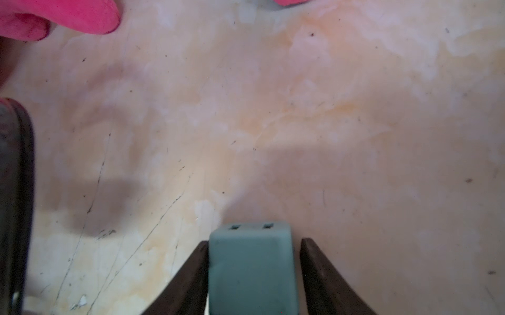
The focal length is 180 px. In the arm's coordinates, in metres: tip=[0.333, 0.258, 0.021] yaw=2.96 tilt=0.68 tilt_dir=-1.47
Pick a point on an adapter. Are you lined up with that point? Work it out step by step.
Adapter: at (251, 267)
Spot straight below the gripper: (255, 255)
Error right in the image: about 0.002 m
Error up in the image: about 0.000 m
Image right, in the arm's axes = (cos(yaw), sin(yaw)) = (cos(2.96), sin(2.96)) = (-0.984, 0.181)
Image up, in the arm's axes = (-sin(yaw), cos(yaw)) = (-0.181, -0.984)
Move = error right * image right + error up * image up = 0.002 * (-0.984, 0.181) + 0.000 * (-0.181, -0.984) = (-0.002, 0.000) m
Target = tip + move = (0.333, 0.258) + (-0.002, 0.000) = (0.331, 0.258) m
Length of the move = sqrt((-0.002)^2 + 0.000^2) = 0.002 m
Lined up (within 0.02 m)? 0.002 < 0.02, so yes
